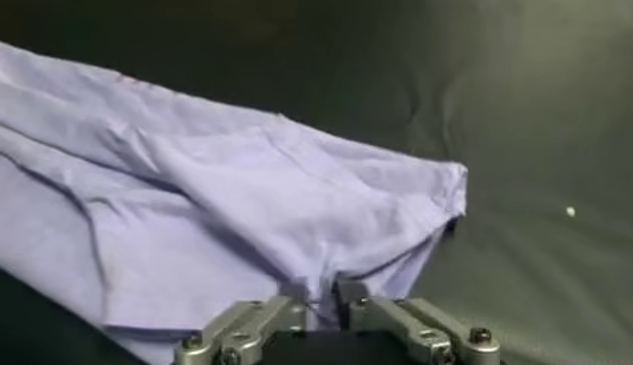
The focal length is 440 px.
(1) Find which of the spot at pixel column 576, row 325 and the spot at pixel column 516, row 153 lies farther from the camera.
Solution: I'd go with the spot at pixel column 516, row 153.
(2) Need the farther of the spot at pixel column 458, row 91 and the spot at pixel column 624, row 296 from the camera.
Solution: The more distant is the spot at pixel column 458, row 91.
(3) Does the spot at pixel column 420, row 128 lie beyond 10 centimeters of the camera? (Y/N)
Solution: Y
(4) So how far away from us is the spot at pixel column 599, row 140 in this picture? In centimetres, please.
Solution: Close to 34.6 centimeters.
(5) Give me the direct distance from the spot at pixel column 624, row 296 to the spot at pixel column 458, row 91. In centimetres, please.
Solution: It's about 20.0 centimeters.
